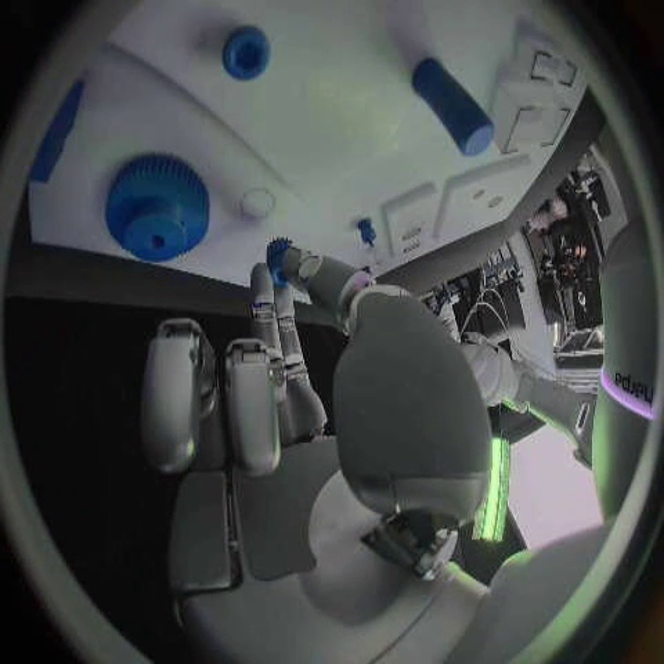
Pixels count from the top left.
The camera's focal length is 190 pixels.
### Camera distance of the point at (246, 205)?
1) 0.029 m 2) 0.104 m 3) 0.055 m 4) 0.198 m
2)

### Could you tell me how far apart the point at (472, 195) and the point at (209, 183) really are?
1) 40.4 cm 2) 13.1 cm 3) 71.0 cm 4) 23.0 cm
4)

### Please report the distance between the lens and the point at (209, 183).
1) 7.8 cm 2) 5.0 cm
1)

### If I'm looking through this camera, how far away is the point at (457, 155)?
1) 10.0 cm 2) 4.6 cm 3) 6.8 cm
1)

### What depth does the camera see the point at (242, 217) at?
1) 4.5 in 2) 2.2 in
1)

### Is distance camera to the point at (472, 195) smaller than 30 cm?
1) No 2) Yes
2)

